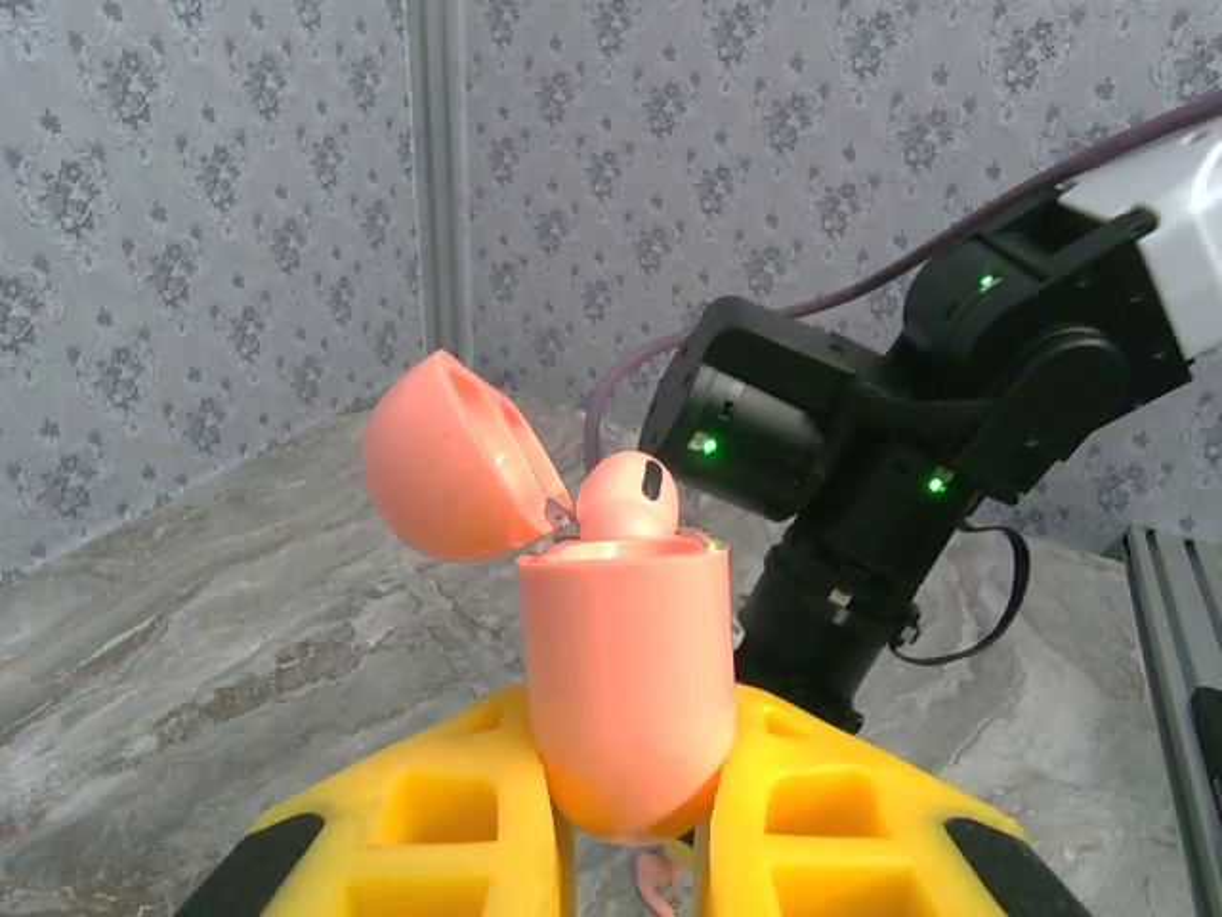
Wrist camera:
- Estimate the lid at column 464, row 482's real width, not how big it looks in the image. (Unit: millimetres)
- 17 millimetres
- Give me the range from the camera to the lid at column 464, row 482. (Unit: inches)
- 3 inches
